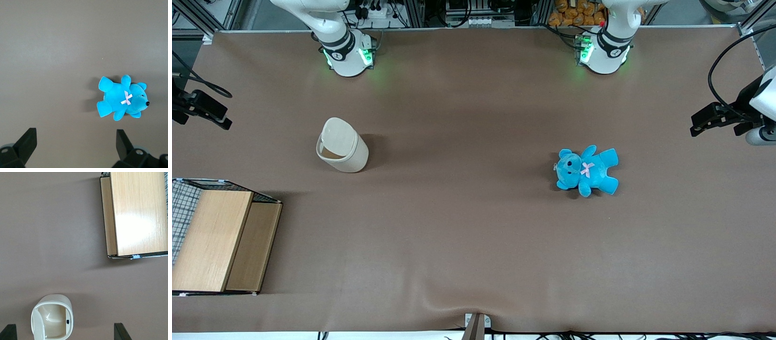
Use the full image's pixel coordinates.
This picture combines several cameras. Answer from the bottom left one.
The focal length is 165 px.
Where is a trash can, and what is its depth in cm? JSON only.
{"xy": [54, 323], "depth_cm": 62.1}
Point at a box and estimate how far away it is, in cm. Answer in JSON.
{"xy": [139, 210], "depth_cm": 50.2}
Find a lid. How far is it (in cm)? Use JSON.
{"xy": [37, 332], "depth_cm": 51.1}
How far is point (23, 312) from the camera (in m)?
0.65
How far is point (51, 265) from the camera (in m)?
0.64
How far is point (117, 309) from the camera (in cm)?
66.0
